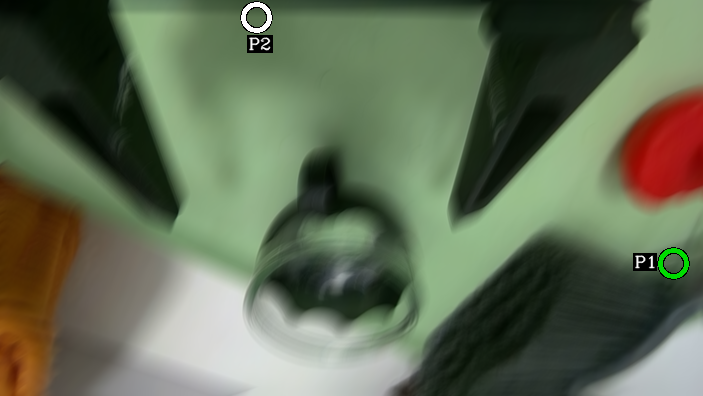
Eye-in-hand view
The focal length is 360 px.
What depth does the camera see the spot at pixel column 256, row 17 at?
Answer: 14.0 centimeters
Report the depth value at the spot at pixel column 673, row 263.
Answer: 20.0 centimeters
